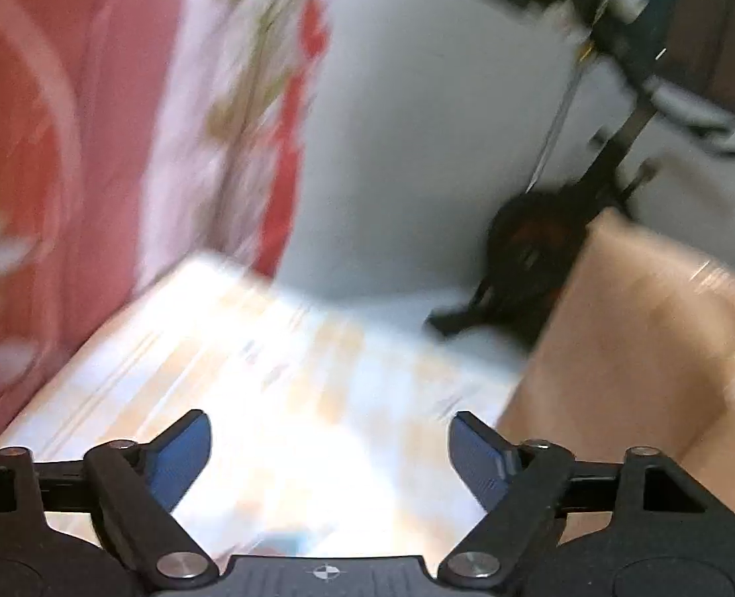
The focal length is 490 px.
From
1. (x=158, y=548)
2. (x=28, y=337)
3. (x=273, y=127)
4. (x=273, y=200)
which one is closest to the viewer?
(x=158, y=548)

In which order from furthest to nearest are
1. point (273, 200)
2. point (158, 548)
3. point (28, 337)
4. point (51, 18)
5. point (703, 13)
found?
point (703, 13) → point (273, 200) → point (28, 337) → point (51, 18) → point (158, 548)

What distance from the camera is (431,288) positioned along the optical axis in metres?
1.73

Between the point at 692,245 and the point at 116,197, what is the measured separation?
1521mm

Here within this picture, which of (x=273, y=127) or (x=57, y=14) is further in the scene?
(x=273, y=127)

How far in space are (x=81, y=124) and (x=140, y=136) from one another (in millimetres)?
86

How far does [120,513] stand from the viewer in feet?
0.22

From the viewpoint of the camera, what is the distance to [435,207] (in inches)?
59.13

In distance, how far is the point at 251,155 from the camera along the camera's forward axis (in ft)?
2.09

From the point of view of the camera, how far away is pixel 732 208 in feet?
3.81

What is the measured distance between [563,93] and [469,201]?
548 mm

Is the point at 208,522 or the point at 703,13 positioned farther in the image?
the point at 703,13

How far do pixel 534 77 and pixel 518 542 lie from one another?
5.414 feet

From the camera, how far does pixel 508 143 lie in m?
1.53

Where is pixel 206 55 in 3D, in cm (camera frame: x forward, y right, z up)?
(43.3, -15.7, 24.5)

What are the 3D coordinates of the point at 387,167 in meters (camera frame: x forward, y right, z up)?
(1.306, 0.057, 0.354)

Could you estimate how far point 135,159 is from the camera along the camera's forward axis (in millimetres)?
400

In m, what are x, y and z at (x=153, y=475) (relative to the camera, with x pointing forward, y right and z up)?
(0.093, -0.045, -0.038)

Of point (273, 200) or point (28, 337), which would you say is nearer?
point (28, 337)

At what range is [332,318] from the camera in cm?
51.4

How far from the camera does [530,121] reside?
1.53m

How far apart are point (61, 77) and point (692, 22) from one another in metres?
1.88

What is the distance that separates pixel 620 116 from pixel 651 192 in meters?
0.29
